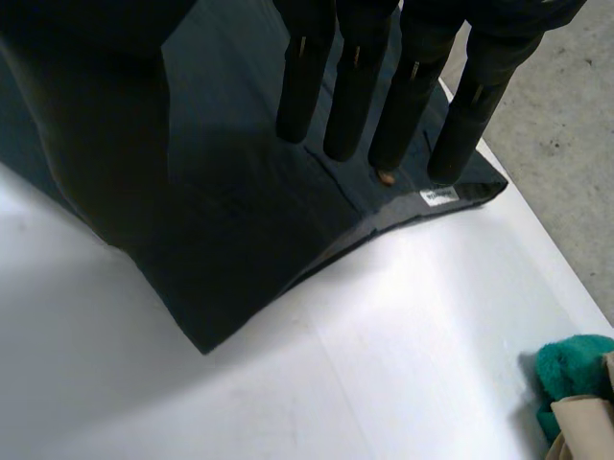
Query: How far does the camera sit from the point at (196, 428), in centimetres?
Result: 12.2
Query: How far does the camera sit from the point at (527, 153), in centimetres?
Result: 58.6
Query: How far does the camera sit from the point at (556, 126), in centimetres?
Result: 55.6
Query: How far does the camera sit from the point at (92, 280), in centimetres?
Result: 12.5
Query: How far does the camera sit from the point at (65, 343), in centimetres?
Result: 11.1
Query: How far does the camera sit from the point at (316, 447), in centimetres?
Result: 14.6
